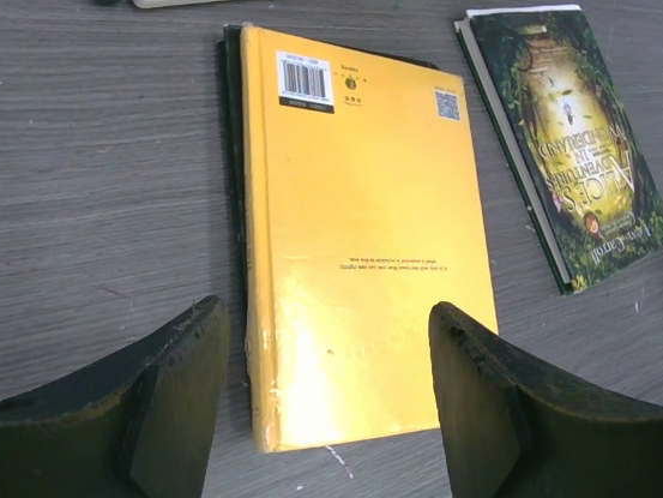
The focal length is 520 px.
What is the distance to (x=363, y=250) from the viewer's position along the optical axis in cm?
27.2

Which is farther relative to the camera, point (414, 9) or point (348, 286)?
point (414, 9)

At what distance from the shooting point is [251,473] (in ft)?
0.832

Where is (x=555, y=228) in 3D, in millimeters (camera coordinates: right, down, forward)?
(161, -15, 369)

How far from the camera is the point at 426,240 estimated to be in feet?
0.960

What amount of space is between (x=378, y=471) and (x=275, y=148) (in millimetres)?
183

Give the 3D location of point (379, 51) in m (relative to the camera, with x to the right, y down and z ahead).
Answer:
(0.033, -0.134, 0.352)

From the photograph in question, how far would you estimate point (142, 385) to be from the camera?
0.085 meters

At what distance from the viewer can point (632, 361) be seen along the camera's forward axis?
1.310 ft

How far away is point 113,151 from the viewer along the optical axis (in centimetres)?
25.8

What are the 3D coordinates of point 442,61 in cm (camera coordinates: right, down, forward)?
(8.2, -13.7, 37.7)

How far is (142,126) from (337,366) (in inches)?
6.21

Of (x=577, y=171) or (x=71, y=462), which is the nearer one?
(x=71, y=462)

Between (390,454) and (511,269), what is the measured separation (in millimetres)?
156

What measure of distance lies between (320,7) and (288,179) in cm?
14.4

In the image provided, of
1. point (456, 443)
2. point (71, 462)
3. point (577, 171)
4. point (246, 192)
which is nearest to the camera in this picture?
point (71, 462)

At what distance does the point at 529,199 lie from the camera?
1.249ft

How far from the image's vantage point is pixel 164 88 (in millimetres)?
278

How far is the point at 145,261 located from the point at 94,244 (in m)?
0.025

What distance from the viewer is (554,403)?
0.237 feet

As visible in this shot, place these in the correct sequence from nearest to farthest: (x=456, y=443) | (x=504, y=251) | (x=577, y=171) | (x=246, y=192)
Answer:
(x=456, y=443) → (x=246, y=192) → (x=504, y=251) → (x=577, y=171)

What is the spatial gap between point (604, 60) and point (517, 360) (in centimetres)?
47.9

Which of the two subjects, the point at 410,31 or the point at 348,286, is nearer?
the point at 348,286
